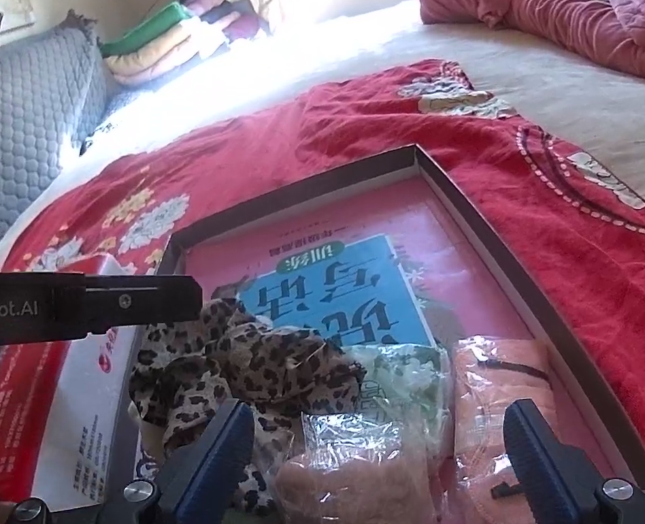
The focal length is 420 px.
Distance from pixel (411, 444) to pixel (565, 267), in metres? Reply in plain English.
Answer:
0.153 meters
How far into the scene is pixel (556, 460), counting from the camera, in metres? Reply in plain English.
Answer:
I'd say 0.075 meters.
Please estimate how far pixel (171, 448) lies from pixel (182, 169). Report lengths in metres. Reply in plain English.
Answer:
roughly 0.532 meters
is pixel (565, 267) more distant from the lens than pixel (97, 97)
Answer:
no
